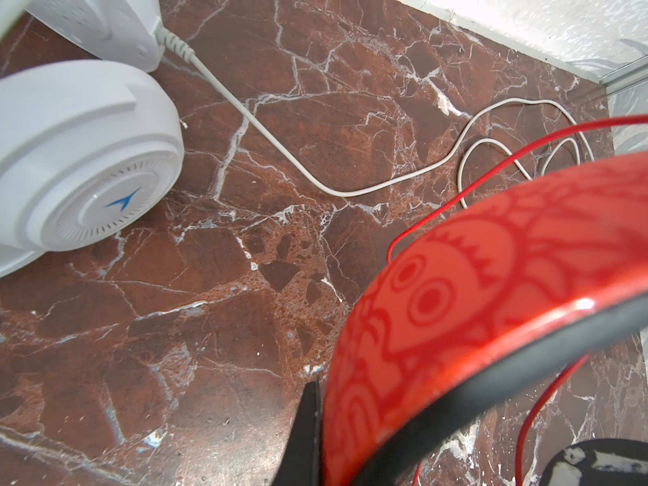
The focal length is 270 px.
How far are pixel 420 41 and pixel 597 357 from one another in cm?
49.9

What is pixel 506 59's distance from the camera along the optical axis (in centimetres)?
37.7

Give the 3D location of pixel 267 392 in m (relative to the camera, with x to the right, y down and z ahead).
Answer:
(-0.043, 0.107, 0.209)

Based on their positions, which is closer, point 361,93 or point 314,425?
point 314,425

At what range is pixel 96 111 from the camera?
0.100 metres

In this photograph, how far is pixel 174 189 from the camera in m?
0.195

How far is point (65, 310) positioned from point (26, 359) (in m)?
0.029

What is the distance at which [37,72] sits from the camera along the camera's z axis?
0.091 meters

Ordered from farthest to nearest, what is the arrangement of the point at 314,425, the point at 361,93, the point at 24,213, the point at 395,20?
the point at 395,20 > the point at 361,93 > the point at 24,213 > the point at 314,425

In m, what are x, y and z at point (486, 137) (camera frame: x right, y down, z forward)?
(0.206, -0.125, 0.344)

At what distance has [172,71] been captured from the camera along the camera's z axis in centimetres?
20.0

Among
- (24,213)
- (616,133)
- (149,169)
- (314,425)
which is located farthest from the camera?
(616,133)

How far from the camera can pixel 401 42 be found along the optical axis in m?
0.297

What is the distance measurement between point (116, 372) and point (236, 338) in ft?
0.241

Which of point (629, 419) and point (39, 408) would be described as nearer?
point (39, 408)

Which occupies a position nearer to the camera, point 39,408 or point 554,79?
point 39,408

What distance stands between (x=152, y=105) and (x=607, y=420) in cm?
65.8

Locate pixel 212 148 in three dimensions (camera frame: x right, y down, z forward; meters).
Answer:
(-0.084, -0.067, 0.207)

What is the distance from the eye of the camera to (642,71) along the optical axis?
19.49 inches

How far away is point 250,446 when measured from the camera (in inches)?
7.92

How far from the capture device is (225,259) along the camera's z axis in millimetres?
204

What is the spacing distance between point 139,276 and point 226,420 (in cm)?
11.1

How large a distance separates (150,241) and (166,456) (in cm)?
13.2
